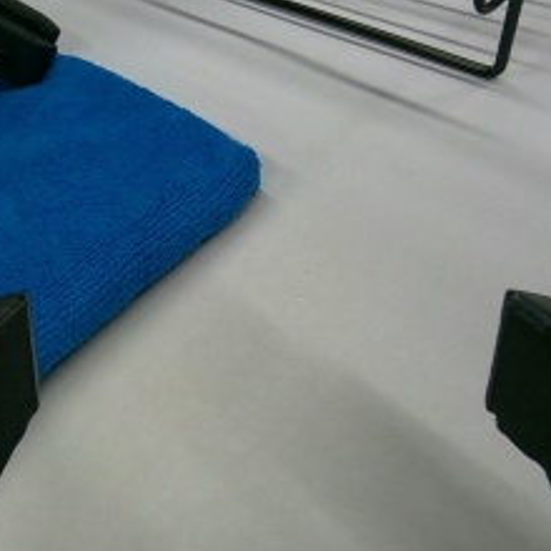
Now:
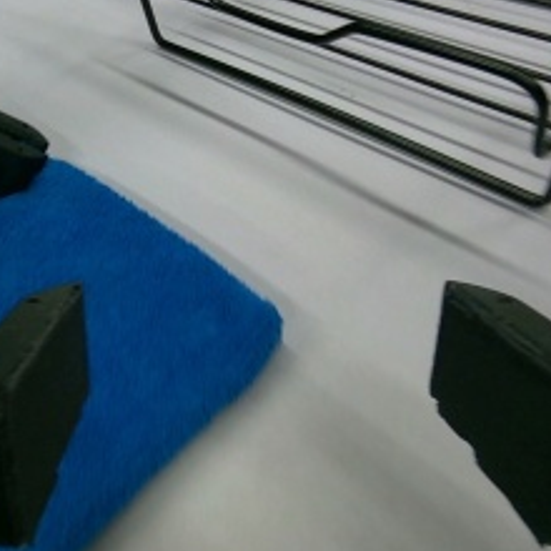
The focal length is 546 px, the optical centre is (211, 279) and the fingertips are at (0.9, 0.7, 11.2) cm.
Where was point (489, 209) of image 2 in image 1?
[447, 82]
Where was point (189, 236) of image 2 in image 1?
[182, 104]
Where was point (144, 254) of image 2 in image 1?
[142, 116]
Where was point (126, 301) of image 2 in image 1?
[129, 156]
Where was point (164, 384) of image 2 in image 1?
[156, 208]
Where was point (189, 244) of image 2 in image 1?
[181, 108]
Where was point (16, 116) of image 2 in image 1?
[30, 5]
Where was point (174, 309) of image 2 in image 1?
[169, 160]
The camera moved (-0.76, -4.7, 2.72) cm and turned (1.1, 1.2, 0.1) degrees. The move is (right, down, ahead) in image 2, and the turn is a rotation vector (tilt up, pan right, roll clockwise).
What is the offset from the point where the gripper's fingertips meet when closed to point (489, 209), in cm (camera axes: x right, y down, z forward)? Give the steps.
Same point in image 1: (447, 82)
Lens distortion: small
Corrected for the turn = (447, 82) rotated by (-1.1, -1.2, -0.1) degrees = (432, 95)
Shift in y = 95 − 209 = -114 px
Pixels from centre = 95 − 279 = -184 px
Depth = (focal length × move down − pixels from centre × move ahead) / shift = (546 × (-4.7) − (-184) × 2.72) / (-114) = (-2566.2 − (-500.48)) / (-114) = -2065.72 / (-114) = 18.1 cm
Right of the camera = (x − centre x) × depth / focal length = (489 − 211) × 18.1 / 546 = 9.2 cm
Down from the camera = (y − centre y) × depth / focal length = (209 − 279) × 18.1 / 546 = -2.3 cm
Offset = (right, down, depth) − fingertips = (9.2, -2.3, 18.1) − (0.9, 0.7, 11.2) = (8.3, -3.0, 6.9) cm
Between the fingers? no
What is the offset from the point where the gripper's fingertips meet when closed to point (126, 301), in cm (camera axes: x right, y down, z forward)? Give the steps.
Same point in image 1: (129, 156)
Lens distortion: small
Corrected for the turn = (129, 156) rotated by (-1.1, -1.2, -0.1) degrees = (117, 167)
Shift in y = 167 − 301 = -134 px
Pixels from centre = 167 − 279 = -112 px
Depth = (focal length × move down − pixels from centre × move ahead) / shift = (546 × (-4.7) − (-112) × 2.72) / (-134) = (-2566.2 − (-304.64)) / (-134) = -2261.56 / (-134) = 16.9 cm
Right of the camera = (x − centre x) × depth / focal length = (126 − 211) × 16.9 / 546 = -2.6 cm
Down from the camera = (y − centre y) × depth / focal length = (301 − 279) × 16.9 / 546 = 0.7 cm
Offset = (right, down, depth) − fingertips = (-2.6, 0.7, 16.9) − (0.9, 0.7, 11.2) = (-3.5, 0.0, 5.7) cm
Between the fingers? no
